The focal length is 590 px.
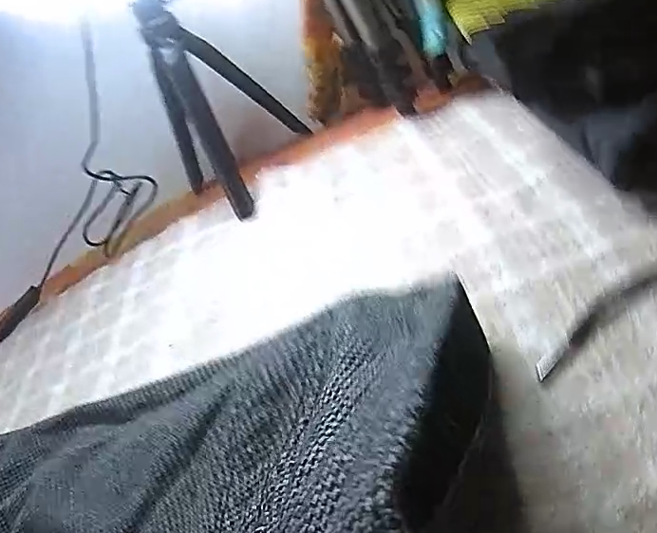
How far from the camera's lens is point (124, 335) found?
0.383 meters

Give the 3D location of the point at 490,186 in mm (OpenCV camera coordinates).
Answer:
(90, -48, 332)

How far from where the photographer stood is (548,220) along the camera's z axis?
0.284 metres

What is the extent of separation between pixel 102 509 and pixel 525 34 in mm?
278

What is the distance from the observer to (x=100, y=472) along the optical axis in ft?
0.725

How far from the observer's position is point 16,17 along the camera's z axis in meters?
0.425

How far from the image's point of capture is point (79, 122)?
0.496 meters

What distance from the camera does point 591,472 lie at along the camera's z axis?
17.2 centimetres

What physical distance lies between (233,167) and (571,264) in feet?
0.873

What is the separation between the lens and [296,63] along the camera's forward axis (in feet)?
1.615

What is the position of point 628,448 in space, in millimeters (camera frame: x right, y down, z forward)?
(99, 53, 172)

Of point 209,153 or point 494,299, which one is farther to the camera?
point 209,153

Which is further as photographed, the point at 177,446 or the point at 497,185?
the point at 497,185

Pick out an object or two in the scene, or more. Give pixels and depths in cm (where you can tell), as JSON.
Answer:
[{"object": "pants", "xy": [207, 461], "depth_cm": 19.8}, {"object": "tripod", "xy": [188, 91], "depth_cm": 44.1}, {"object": "loose black cable", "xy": [638, 282]}]

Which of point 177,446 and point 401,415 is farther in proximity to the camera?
point 177,446

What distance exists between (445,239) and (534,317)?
0.084 metres

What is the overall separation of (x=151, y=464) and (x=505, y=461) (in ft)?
0.425

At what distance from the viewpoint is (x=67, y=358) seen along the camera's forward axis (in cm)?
39.7
